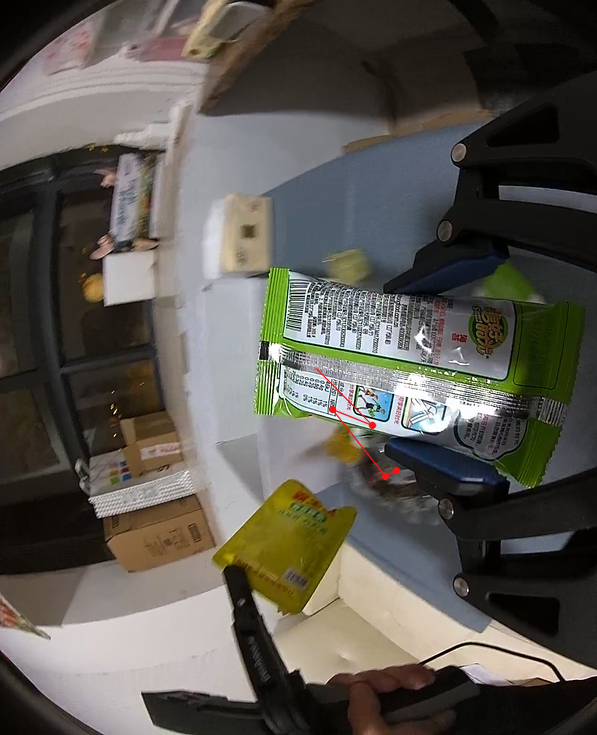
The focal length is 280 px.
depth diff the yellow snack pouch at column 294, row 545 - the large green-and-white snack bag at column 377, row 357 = 0.10 metres
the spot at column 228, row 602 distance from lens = 0.78 metres
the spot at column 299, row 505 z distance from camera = 0.25 metres
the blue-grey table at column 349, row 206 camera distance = 0.29 metres
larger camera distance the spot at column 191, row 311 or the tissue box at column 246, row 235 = the spot at column 191, row 311
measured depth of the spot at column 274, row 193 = 0.40 metres
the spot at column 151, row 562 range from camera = 0.74 metres
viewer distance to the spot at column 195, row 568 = 0.80 metres
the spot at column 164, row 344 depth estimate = 0.77 metres
